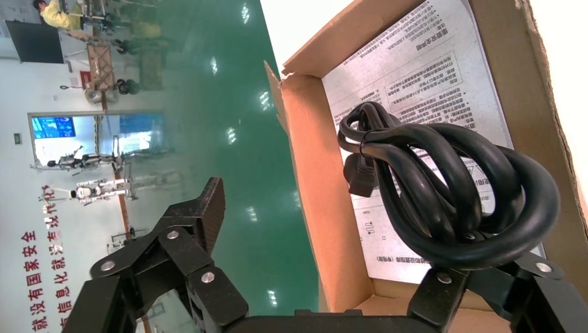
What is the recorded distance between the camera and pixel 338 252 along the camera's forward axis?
0.274 m

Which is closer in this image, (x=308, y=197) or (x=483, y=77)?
(x=483, y=77)

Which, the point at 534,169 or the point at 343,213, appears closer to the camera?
the point at 534,169

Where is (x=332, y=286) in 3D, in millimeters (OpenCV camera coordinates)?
(33, 103, 265)

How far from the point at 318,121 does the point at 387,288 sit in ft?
0.545

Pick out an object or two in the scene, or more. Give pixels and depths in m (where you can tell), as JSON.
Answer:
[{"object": "printed instruction sheet", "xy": [430, 62], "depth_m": 0.211}, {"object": "coiled black cable", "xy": [444, 200]}]

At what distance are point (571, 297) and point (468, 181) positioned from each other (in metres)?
0.040

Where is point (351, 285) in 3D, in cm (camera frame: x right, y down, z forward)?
(5.2, 10.6, 27.6)

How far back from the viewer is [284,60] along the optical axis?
33.5cm

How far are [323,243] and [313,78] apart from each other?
6.06 inches

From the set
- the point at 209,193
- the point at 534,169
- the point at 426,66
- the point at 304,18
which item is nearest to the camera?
the point at 534,169

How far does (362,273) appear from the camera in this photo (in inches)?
11.20

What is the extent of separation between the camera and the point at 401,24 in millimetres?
221

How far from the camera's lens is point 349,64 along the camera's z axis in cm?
26.5

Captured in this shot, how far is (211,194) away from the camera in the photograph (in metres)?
0.142

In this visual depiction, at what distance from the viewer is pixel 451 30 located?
196mm

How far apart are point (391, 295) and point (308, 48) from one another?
0.226 metres

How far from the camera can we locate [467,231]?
0.104m
